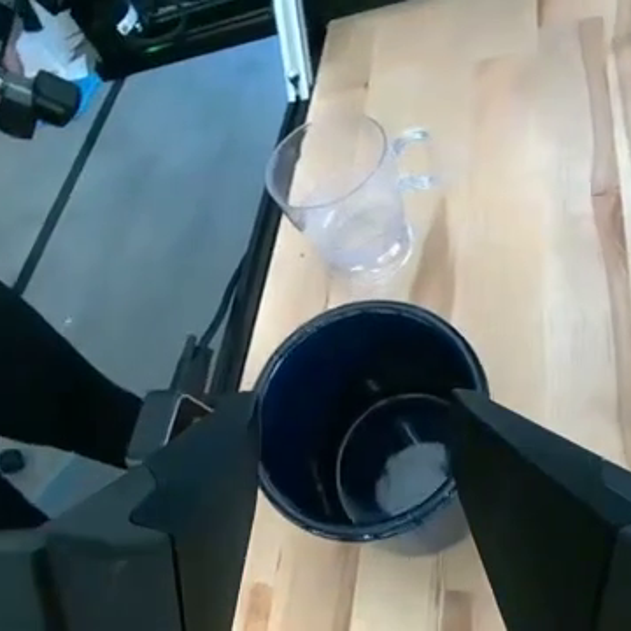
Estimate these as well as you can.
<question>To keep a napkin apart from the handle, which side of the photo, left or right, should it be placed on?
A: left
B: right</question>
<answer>A</answer>
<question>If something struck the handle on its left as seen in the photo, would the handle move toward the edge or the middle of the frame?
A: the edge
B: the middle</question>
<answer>A</answer>
